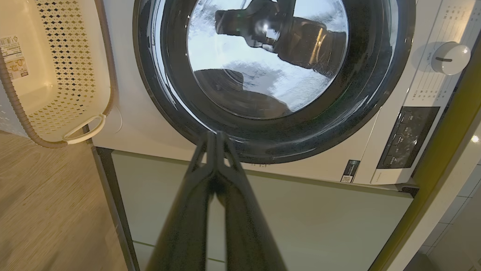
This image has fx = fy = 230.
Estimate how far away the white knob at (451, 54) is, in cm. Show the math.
Real size: about 5.4 cm
Endpoints: (445, 74), (456, 42)
Size in the image = sqrt((456 - 445)^2 + (74 - 42)^2) = 34 px
Distance from the camera = focal length * real size / size in the image = 230 * 5.4 / 34 = 36.5 cm
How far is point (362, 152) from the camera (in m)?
0.462
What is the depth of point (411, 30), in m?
0.344
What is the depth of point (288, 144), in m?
0.460
